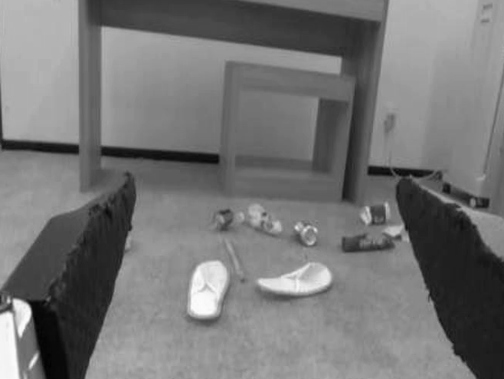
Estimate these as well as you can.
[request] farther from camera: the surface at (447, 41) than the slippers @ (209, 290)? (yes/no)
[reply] Yes
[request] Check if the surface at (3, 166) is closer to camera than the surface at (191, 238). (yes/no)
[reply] No
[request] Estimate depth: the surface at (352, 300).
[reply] Around 3.5 feet
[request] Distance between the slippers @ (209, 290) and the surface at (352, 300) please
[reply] Around 1.4 feet
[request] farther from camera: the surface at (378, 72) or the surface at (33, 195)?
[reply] The surface at (378, 72)
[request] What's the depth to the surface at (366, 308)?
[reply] Around 3.4 feet
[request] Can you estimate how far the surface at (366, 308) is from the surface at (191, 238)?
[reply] Around 2.0 feet
